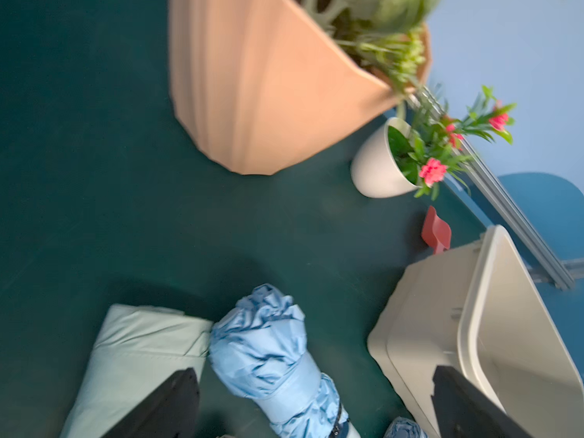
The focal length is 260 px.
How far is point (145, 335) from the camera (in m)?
0.179
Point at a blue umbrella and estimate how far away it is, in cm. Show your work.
Location: (266, 367)
Edge pixels: (234, 394), (312, 359)
Size in pixels = √((312 − 234)² + (394 − 359)²) = 85 px
Physical size ≈ 6.6 cm
Distance from the camera = focal length × physical size / size in pixels = 260 × 6.6 / 85 = 20.2 cm
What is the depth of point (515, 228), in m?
0.578
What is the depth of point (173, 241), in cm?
22.7
